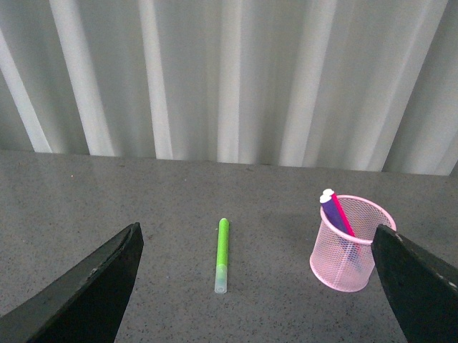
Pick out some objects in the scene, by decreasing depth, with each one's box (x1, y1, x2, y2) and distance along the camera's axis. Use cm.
- green marker: [215, 218, 229, 294]; 37.1 cm
- pink marker: [323, 189, 355, 237]; 36.9 cm
- purple marker: [320, 194, 348, 234]; 36.8 cm
- pink mesh cup: [310, 195, 396, 292]; 34.9 cm

